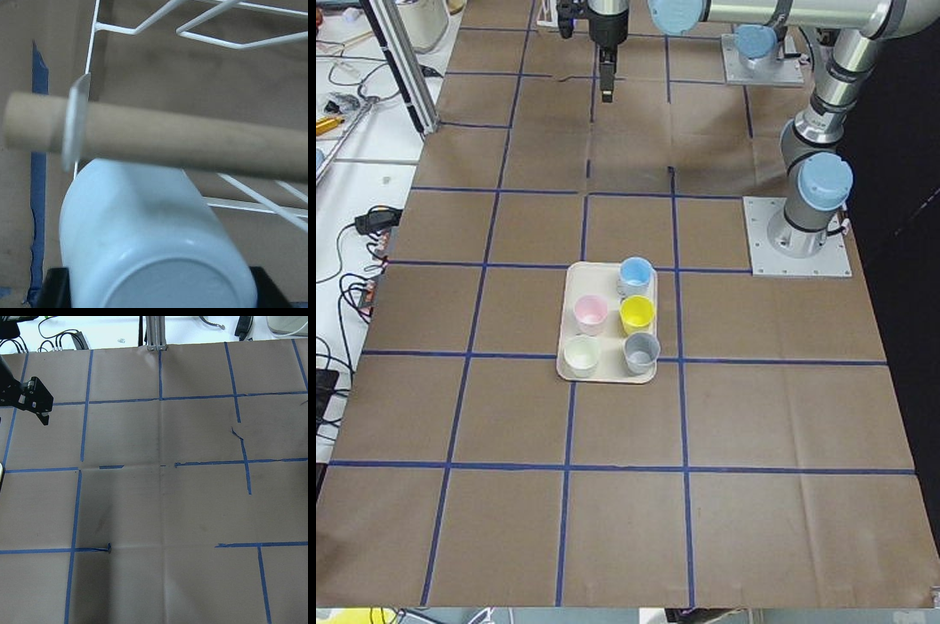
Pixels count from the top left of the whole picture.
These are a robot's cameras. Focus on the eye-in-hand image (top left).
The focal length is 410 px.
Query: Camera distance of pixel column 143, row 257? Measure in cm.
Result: about 11.9 centimeters
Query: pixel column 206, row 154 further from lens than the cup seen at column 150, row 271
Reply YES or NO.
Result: NO
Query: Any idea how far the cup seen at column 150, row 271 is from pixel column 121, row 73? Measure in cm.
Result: about 16.6 centimeters
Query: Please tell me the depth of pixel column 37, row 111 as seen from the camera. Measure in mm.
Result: about 91 millimeters
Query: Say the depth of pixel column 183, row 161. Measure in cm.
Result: about 9.8 centimeters
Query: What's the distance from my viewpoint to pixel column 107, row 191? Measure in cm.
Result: about 15.6 centimeters
